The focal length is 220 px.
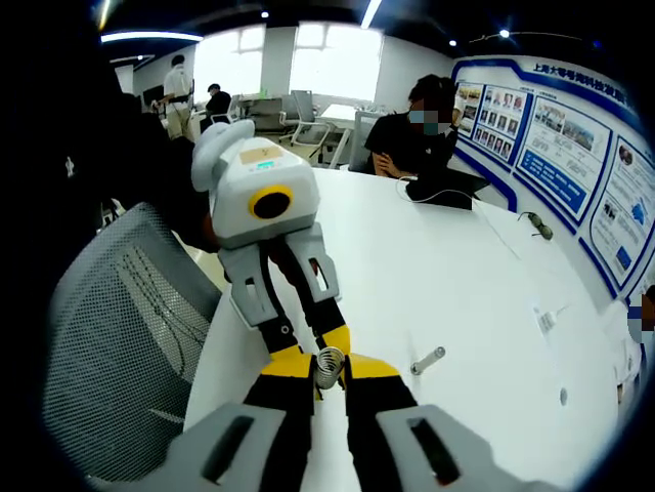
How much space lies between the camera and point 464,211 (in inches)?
21.44

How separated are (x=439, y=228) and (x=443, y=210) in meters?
0.107

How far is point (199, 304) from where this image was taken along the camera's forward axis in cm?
24.0

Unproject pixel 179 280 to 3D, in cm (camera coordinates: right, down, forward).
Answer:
(-18.5, 3.3, 21.4)

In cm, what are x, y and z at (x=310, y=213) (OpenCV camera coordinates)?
(-1.5, -2.8, 15.2)

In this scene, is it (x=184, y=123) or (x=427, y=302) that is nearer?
(x=427, y=302)

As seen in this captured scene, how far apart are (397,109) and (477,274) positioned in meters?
4.478

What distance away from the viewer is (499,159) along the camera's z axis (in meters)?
2.036

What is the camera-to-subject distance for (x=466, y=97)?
2529 mm

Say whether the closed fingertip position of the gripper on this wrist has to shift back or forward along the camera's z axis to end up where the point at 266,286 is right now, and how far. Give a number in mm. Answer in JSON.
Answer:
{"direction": "forward", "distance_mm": 25}

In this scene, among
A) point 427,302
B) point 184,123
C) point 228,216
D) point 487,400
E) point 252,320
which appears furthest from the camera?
point 184,123

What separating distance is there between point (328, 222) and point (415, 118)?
65.8cm

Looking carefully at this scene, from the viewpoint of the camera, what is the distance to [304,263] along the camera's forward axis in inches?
6.28

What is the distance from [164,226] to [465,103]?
444.4 cm

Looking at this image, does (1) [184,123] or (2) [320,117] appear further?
(1) [184,123]

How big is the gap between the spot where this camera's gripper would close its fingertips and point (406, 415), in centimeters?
8.0

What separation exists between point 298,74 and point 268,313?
467.0cm

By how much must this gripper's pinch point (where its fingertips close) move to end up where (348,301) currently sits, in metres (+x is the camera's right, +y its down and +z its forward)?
(0.018, 0.004, 0.157)

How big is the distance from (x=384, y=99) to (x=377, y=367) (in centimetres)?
469.7

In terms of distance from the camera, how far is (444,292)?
1.020 ft

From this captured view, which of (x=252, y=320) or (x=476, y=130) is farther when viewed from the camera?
(x=476, y=130)

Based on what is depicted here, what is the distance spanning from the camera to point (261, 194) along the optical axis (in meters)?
0.114

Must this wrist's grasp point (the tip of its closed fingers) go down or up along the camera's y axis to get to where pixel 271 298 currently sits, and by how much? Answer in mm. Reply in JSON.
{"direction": "up", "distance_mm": 29}

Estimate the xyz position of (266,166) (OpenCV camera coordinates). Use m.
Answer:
(-0.038, -0.050, 0.113)

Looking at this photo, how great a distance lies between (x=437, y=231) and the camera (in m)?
0.443

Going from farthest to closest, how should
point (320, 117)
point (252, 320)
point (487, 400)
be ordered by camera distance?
point (320, 117) → point (487, 400) → point (252, 320)

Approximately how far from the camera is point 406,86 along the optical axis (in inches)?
124.33
